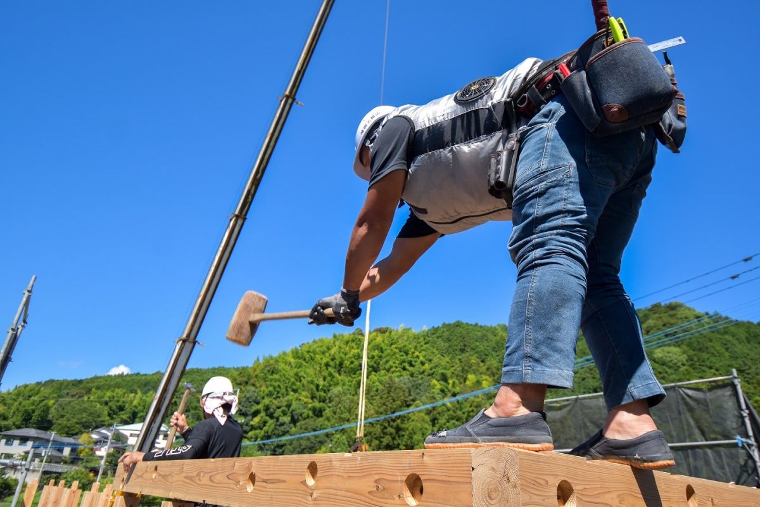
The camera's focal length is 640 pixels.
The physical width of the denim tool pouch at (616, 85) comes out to 0.24 m.
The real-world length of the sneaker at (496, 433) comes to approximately 0.27 m.
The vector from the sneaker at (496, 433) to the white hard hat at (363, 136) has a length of 1.01 m.
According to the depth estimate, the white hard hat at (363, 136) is 1.99 m from the camera.
